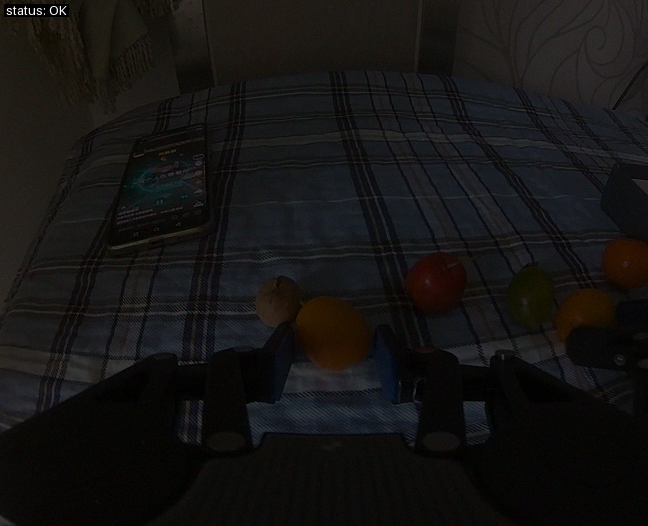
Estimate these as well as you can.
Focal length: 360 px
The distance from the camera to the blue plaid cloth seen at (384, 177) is 26.5 centimetres.
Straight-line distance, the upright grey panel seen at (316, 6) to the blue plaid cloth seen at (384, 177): 29.8 centimetres.
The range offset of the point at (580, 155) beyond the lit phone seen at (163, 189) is 5.9 centimetres.
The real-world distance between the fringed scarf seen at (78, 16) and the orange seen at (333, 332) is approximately 38.7 centimetres.
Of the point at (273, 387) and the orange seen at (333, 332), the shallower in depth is the point at (273, 387).
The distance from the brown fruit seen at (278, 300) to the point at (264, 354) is 6.0 centimetres.
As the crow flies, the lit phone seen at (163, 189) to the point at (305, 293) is 14.3 centimetres.
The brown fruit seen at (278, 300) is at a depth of 16.7 centimetres.
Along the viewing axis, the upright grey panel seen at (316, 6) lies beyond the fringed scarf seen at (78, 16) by 14.7 centimetres.
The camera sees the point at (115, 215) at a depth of 23.2 centimetres.
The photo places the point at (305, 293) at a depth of 19.2 centimetres.
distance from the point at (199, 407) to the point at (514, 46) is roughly 64.1 centimetres
